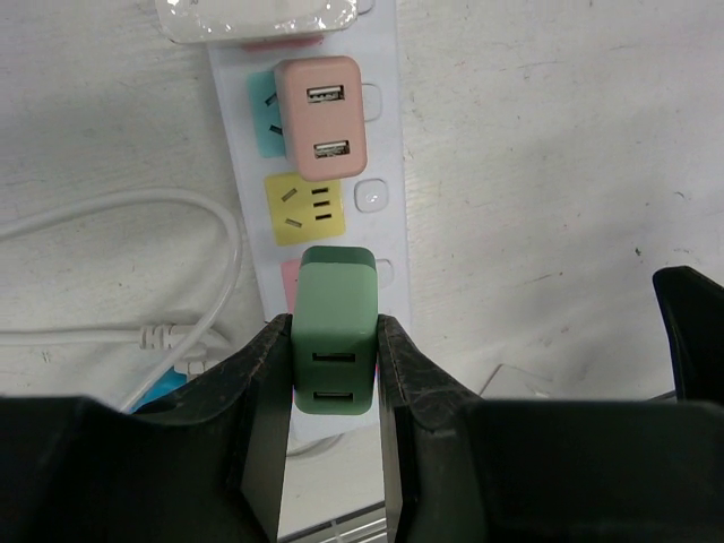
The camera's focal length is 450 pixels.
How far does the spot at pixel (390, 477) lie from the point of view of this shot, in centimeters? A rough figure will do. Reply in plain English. The depth of the spot at pixel (390, 477) is 8 cm.
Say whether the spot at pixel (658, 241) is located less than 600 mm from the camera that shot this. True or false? True.
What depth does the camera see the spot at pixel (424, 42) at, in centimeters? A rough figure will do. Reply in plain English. Along the camera's viewing axis, the spot at pixel (424, 42) is 22 cm out.
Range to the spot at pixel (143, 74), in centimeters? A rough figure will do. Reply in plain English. Seen from the camera, the spot at pixel (143, 74) lies at a depth of 19 cm.
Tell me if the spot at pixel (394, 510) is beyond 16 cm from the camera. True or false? False.
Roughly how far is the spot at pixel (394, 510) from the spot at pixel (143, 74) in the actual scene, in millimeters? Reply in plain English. The straight-line distance between the spot at pixel (394, 510) and the spot at pixel (143, 74) is 203 mm.
